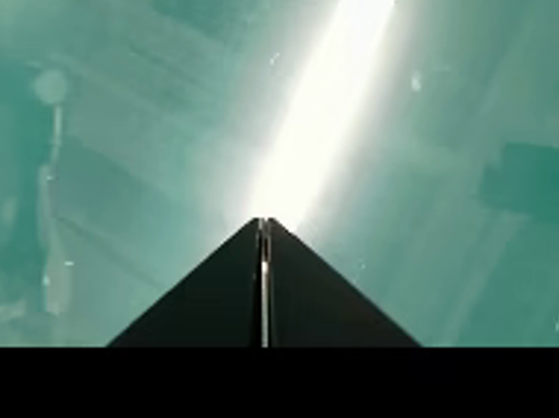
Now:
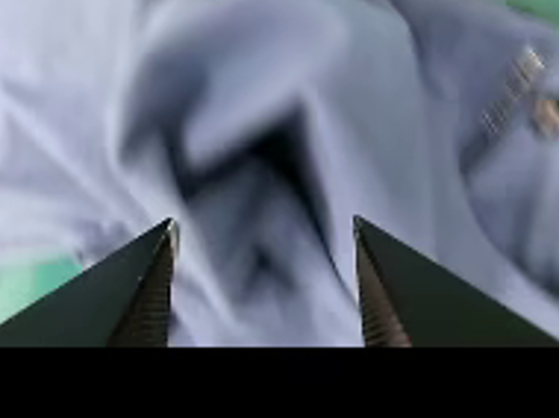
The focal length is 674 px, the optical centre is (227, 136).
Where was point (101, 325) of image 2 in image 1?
on the gripper
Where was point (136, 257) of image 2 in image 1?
on the gripper
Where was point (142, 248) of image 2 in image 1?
on the gripper
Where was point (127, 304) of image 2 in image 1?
on the gripper
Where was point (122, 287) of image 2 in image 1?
on the gripper
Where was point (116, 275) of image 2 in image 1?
on the gripper
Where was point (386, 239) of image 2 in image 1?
on the gripper
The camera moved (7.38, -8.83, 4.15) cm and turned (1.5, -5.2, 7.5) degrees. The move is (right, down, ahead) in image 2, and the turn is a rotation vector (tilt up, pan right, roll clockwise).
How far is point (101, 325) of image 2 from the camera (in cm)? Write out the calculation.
Match in image 1: it moves with the camera, so can't triangulate
Estimated depth ≈ 11.4 cm
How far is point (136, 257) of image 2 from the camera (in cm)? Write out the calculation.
Match in image 1: it moves with the camera, so can't triangulate
Estimated depth ≈ 14.1 cm
